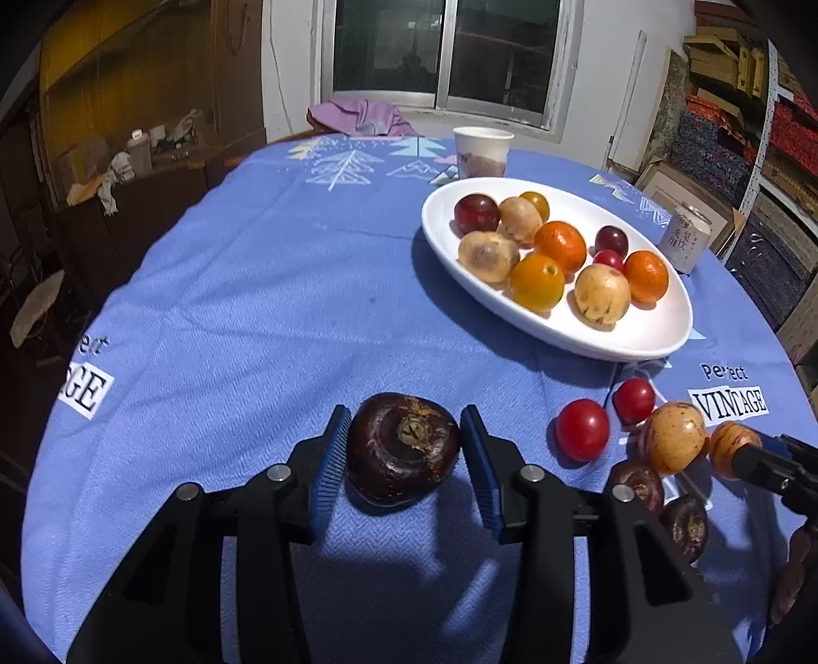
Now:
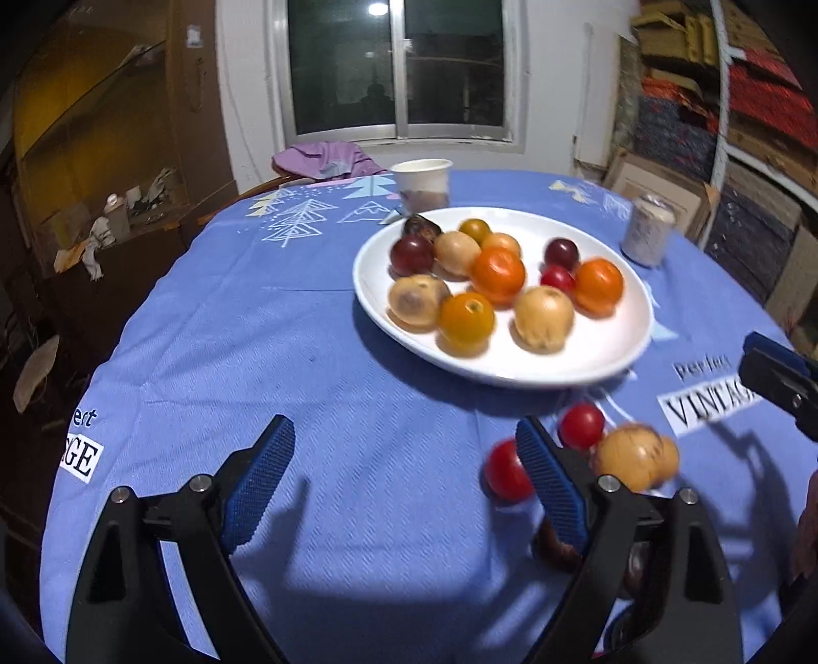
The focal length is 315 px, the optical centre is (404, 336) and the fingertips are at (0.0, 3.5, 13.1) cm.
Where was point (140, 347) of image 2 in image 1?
[167, 271]
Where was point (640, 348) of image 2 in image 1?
[683, 339]
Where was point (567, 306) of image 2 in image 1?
[626, 286]
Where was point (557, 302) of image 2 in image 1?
[617, 281]
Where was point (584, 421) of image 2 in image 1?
[639, 393]
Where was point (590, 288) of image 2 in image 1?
[639, 277]
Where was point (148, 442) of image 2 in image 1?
[171, 373]
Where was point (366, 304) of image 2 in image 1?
[441, 250]
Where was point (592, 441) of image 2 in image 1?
[644, 413]
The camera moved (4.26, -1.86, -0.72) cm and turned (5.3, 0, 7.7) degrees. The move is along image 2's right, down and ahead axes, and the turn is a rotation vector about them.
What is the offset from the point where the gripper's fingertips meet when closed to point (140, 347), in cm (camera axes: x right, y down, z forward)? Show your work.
Same point in image 1: (167, 271)
Lens distortion: too large to triangulate
Depth by eye ≈ 22.0 cm
Right of the camera ≈ -24.9 cm
Down from the camera ≈ 1.0 cm
Offset = (right, down, depth) − fingertips = (-24.9, 1.0, 22.0) − (0.0, 3.5, 13.1) = (-24.9, -2.5, 8.9) cm
Between the fingers? no
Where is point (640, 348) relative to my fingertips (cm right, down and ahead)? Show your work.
Same point in image 1: (683, 339)
Lens distortion: too large to triangulate
Depth by eye ≈ 16.5 cm
Right of the camera ≈ 15.6 cm
Down from the camera ≈ 0.8 cm
Offset = (right, down, depth) − fingertips = (15.6, 0.8, 16.5) − (0.0, 3.5, 13.1) = (15.6, -2.7, 3.4) cm
Between the fingers? no
